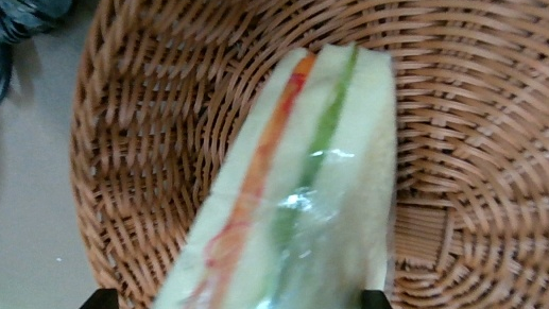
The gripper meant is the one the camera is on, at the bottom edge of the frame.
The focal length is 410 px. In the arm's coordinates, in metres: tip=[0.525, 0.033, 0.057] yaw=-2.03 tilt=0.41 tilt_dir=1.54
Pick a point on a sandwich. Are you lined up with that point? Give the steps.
Sandwich: at (282, 263)
Spot straight below the gripper: (244, 294)
Error right in the image ≈ 0.024 m
Error up in the image ≈ 0.032 m
Image right, in the arm's axes = (cos(yaw), sin(yaw)) = (cos(-2.03), sin(-2.03)) = (-0.443, -0.896)
Image up, in the arm's axes = (-sin(yaw), cos(yaw)) = (0.896, -0.443)
Move = error right · image right + error up · image up = 0.024 · (-0.443, -0.896) + 0.032 · (0.896, -0.443) = (0.018, -0.036) m
Goal = tip + move = (0.525, 0.033) + (0.018, -0.036) = (0.543, -0.003) m
Length of the move = √(0.018² + (-0.036)²) = 0.040 m
Lined up (within 0.02 m)? 0.040 ≥ 0.02, so no
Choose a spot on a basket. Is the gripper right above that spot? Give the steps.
Basket: at (528, 167)
Spot straight below the gripper: (244, 294)
Error right in the image ≈ 0.097 m
Error up in the image ≈ 0.050 m
Image right, in the arm's axes = (cos(yaw), sin(yaw)) = (cos(-2.03), sin(-2.03)) = (-0.443, -0.896)
Image up, in the arm's axes = (-sin(yaw), cos(yaw)) = (0.896, -0.443)
Move = error right · image right + error up · image up = 0.097 · (-0.443, -0.896) + 0.050 · (0.896, -0.443) = (0.002, -0.109) m
Goal = tip + move = (0.525, 0.033) + (0.002, -0.109) = (0.527, -0.076) m
Length of the move = √(0.002² + (-0.109)²) = 0.109 m
Lined up (within 0.02 m)? 0.109 ≥ 0.02, so no
